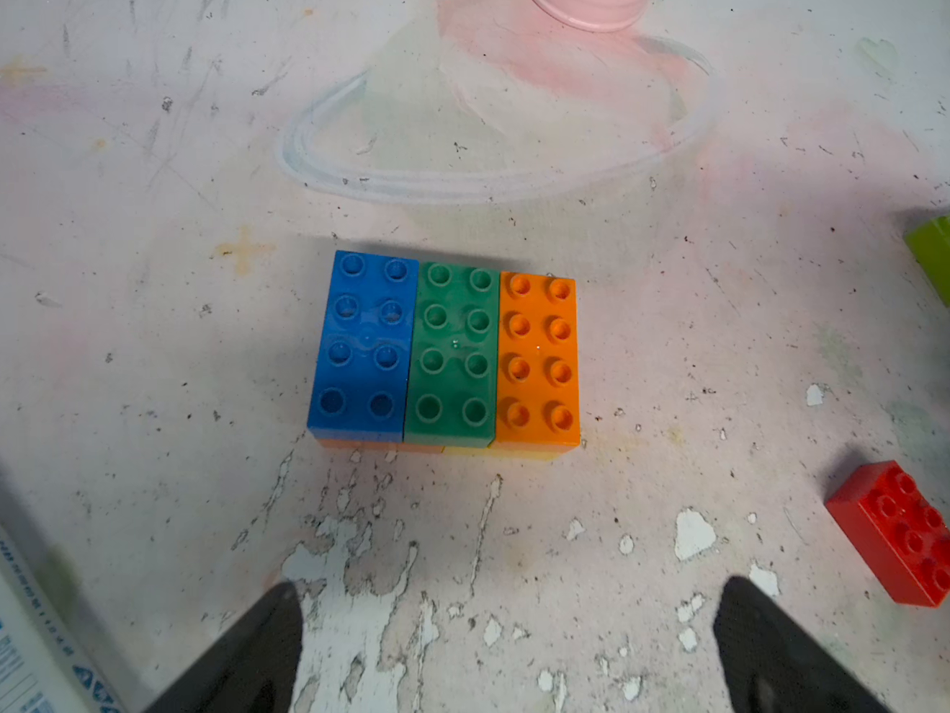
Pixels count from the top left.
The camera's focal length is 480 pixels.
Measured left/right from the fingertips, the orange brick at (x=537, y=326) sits 0.011 m right.
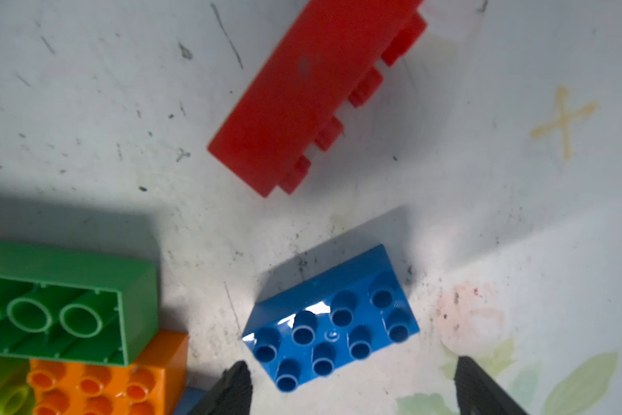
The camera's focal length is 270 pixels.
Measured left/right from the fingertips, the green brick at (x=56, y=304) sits 0.103 m left.
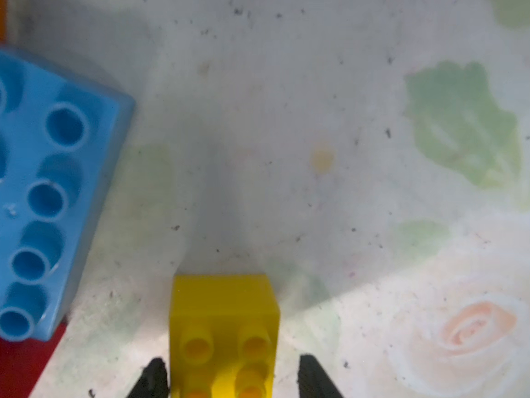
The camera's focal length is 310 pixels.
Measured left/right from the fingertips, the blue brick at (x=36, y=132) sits 0.042 m left.
